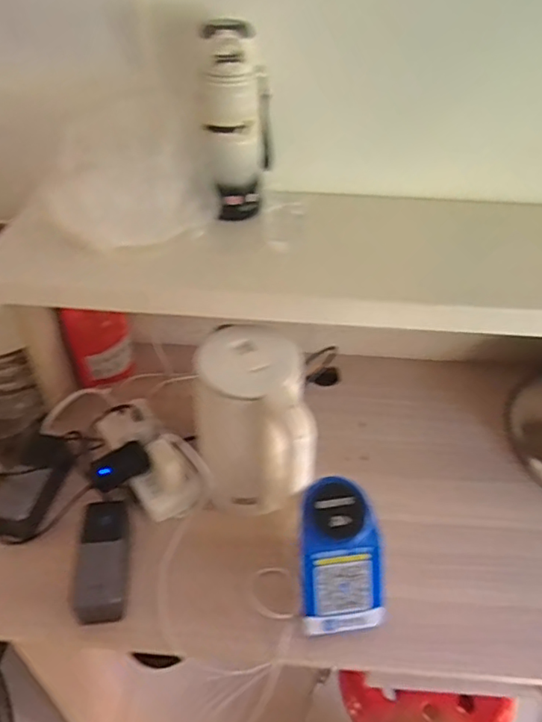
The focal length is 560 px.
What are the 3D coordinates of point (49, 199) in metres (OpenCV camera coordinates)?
(-0.264, -0.193, 0.664)

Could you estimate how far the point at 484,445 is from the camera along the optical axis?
2.792 feet

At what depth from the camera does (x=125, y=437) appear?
780 mm

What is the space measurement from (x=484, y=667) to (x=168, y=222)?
2.074ft

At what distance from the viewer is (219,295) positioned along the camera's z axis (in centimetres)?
67.8

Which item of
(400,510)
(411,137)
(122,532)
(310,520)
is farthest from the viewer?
(411,137)

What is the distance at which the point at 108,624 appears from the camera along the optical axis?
0.64 meters

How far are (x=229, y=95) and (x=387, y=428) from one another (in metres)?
0.53

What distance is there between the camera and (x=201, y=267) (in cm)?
67.7

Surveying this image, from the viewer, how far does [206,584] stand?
67.1 cm

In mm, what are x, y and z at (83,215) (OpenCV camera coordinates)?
(-224, -174, 662)

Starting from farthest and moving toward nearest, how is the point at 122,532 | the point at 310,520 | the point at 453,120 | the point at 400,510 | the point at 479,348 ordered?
the point at 453,120
the point at 479,348
the point at 400,510
the point at 122,532
the point at 310,520

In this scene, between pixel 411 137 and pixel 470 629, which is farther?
pixel 411 137

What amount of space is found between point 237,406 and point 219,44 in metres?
0.39

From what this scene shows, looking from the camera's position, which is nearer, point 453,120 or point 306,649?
point 306,649

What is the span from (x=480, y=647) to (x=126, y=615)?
1.343ft

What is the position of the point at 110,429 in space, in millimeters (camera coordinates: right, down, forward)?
(-230, 98, 805)

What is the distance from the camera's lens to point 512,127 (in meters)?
0.96

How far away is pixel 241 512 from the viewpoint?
0.74m

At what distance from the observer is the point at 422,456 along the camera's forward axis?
0.84 meters

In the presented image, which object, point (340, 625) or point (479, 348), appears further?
point (479, 348)

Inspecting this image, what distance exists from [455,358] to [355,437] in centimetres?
23.4

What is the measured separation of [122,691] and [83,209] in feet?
3.49
